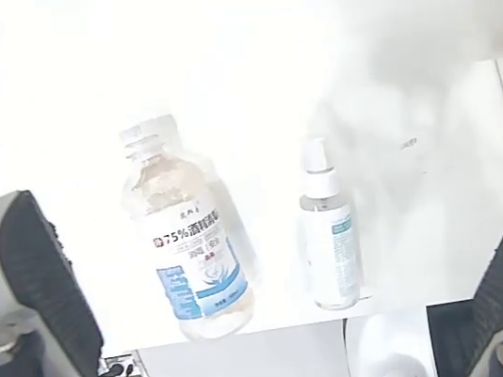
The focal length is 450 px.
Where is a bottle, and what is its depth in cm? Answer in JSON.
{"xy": [167, 197], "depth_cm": 33.3}
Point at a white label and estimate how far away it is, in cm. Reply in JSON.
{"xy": [201, 274], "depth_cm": 34.2}
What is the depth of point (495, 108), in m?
0.335
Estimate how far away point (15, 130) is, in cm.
38.3
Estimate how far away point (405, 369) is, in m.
0.726
